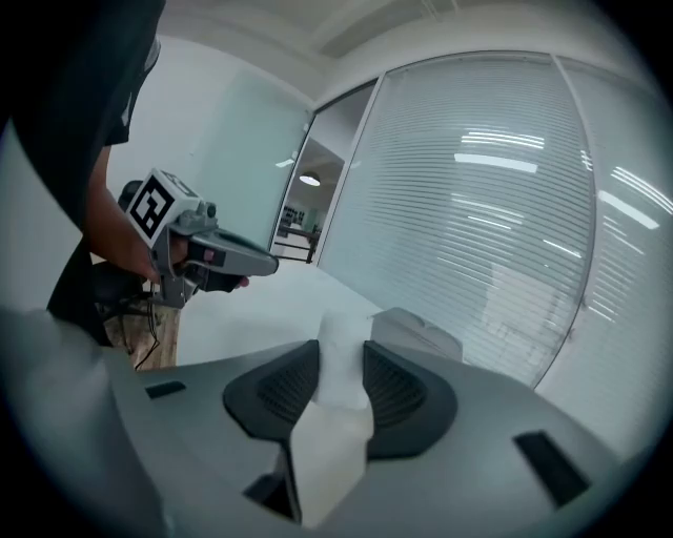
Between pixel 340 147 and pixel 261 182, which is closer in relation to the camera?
pixel 261 182

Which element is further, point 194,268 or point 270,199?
point 270,199

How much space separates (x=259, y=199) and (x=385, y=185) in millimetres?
1236

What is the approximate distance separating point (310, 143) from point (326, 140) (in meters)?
0.259

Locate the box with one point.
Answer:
(415, 330)

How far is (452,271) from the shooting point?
1.468ft

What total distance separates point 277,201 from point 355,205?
3.422 ft

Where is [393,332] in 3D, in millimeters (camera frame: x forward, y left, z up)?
(262, -100, -121)

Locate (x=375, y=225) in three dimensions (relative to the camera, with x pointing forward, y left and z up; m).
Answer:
(0.683, -0.169, 0.176)

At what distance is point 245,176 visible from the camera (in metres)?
1.231

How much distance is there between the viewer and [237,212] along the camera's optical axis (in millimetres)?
1304

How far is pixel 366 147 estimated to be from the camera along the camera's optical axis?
2.498 feet

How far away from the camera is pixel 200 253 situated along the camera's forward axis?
138mm

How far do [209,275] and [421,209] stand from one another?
64.4 cm

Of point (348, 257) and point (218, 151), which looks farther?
point (218, 151)

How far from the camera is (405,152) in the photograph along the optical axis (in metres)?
0.597

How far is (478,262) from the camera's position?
15.38 inches

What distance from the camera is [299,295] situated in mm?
499
